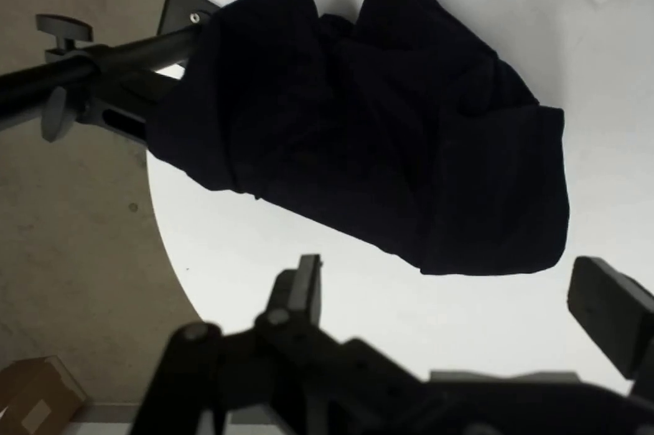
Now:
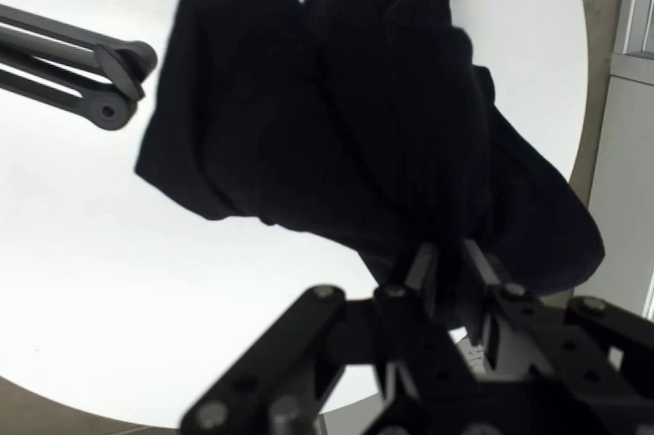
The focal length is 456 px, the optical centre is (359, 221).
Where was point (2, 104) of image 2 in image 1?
hidden
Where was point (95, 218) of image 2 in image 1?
[342, 261]
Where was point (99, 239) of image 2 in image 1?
[343, 279]
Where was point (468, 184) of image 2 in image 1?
moved
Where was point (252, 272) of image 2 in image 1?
[475, 326]
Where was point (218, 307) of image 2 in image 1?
[436, 352]
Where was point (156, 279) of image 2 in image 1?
[384, 319]
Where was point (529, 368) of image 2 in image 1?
on the gripper
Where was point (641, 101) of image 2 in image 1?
out of view
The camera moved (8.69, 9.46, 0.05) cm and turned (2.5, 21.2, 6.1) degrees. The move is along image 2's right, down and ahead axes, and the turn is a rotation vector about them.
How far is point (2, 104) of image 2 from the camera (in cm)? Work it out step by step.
Same point in image 1: hidden, so can't triangulate
Depth ≈ 47.1 cm
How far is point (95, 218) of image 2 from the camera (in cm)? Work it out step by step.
Same point in image 1: (342, 261)
Lens distortion: small
Without the rotation = (342, 261) rotated by (-2.5, -21.2, -6.1) degrees = (168, 297)
Shift in y = 297 − 218 = 79 px
Pixels from centre = 297 − 221 = 76 px
Depth = (focal length × move down − pixels from centre × move ahead) / shift = (456 × 9.46 − 76 × 0.05) / 79 = (4313.76 − 3.8) / 79 = 4309.96 / 79 = 54.6 cm
